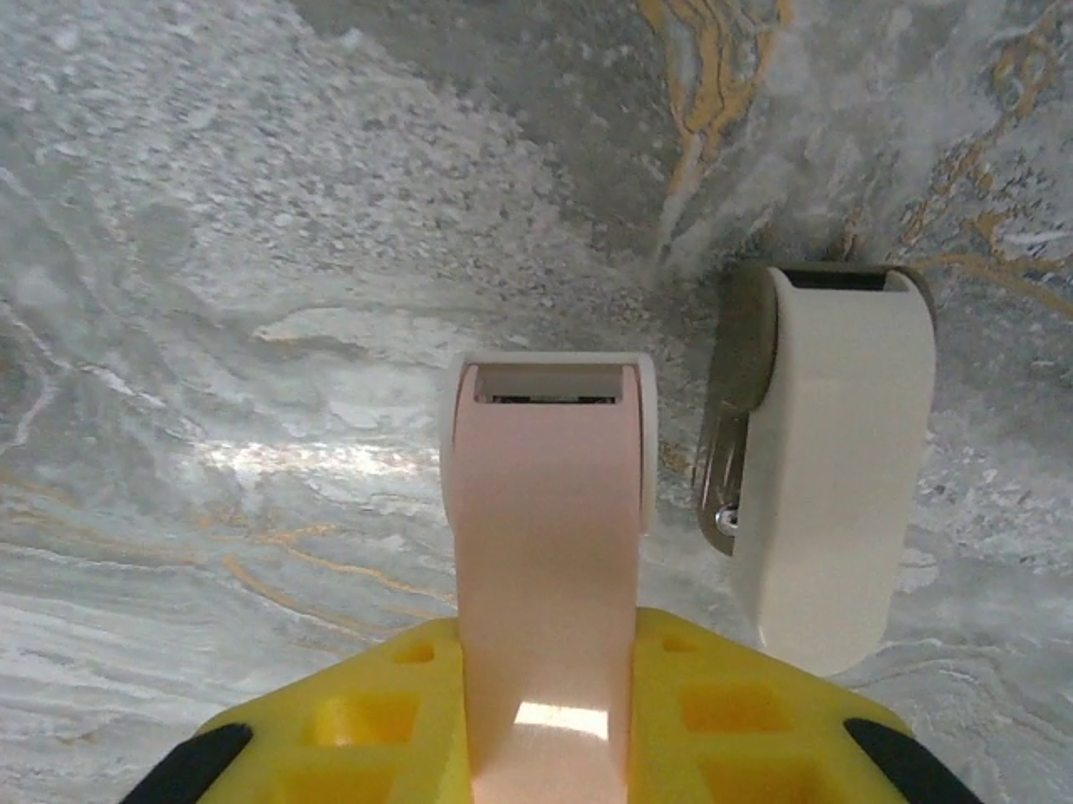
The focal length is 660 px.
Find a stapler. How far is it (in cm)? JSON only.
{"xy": [549, 536], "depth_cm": 7.6}
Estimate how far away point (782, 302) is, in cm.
9.9
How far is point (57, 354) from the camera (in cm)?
13.2
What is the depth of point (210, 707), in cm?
17.9
